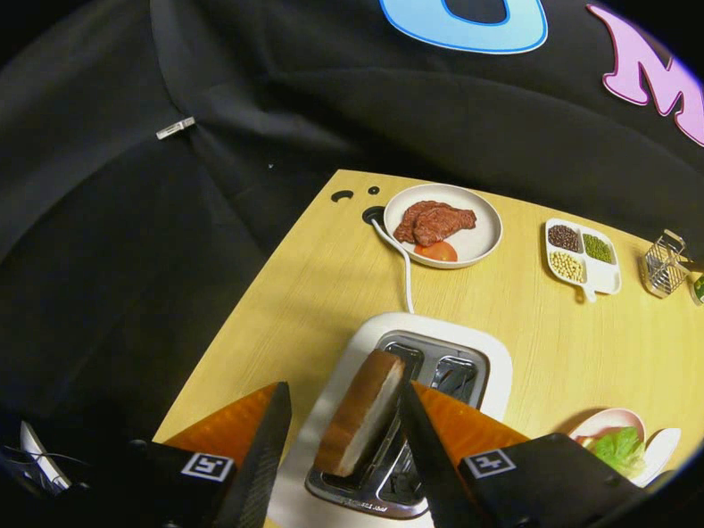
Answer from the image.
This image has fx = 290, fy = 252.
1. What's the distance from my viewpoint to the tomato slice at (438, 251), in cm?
44.5
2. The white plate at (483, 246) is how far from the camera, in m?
0.445
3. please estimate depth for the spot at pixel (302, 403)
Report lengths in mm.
311
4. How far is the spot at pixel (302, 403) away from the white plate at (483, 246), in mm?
380
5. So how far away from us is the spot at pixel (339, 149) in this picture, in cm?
64.0
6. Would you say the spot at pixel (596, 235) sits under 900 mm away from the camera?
Yes
